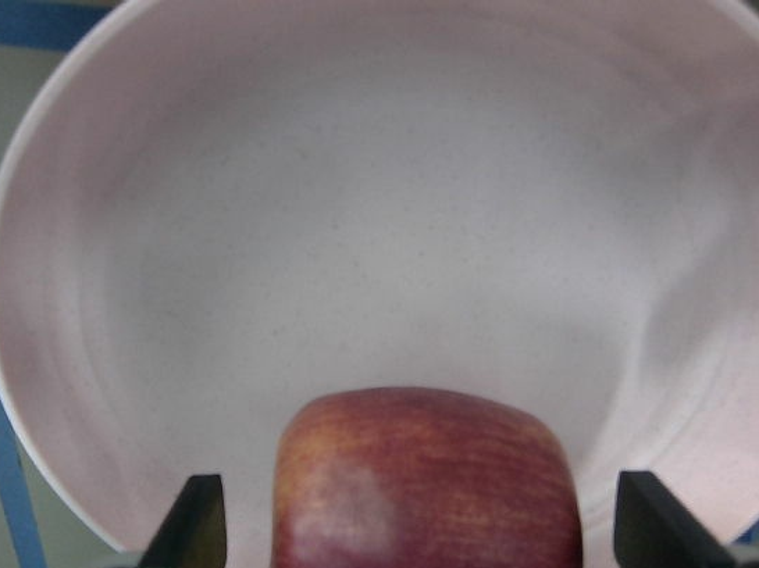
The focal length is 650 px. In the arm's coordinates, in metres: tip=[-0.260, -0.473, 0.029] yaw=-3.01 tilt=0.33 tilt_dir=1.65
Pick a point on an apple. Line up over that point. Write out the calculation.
Apple: at (430, 535)
Spot straight below the gripper: (415, 414)
Gap right in the picture: about 0.001 m
Gap up in the picture: about 0.023 m (measured in the arm's xy plane; from this camera angle, the point appears below the landing spot)
Picture right, in the arm's axes = (cos(yaw), sin(yaw)) = (cos(-3.01), sin(-3.01)) = (-0.991, -0.131)
Picture up, in the arm's axes = (-sin(yaw), cos(yaw)) = (0.131, -0.991)
Move = gap right * picture right + gap up * picture up = 0.001 * (-0.991, -0.131) + 0.023 * (0.131, -0.991) = (0.002, -0.023) m
New position = tip + move = (-0.260, -0.473) + (0.002, -0.023) = (-0.258, -0.496) m
Length of the move = sqrt(0.002^2 + (-0.023)^2) = 0.023 m
Lined up to begin with (within 0.02 m)? 0.023 >= 0.02, so no
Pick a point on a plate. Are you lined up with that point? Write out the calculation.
Plate: at (266, 204)
Spot straight below the gripper: (415, 414)
Gap right in the picture: about -0.036 m
Gap up in the picture: about 0.064 m
Picture right, in the arm's axes = (cos(yaw), sin(yaw)) = (cos(-3.01), sin(-3.01)) = (-0.991, -0.131)
Picture up, in the arm's axes = (-sin(yaw), cos(yaw)) = (0.131, -0.991)
Move = gap right * picture right + gap up * picture up = -0.036 * (-0.991, -0.131) + 0.064 * (0.131, -0.991) = (0.044, -0.059) m
New position = tip + move = (-0.260, -0.473) + (0.044, -0.059) = (-0.216, -0.532) m
Length of the move = sqrt(0.044^2 + (-0.059)^2) = 0.074 m
Lined up (within 0.02 m)? 0.074 >= 0.02, so no
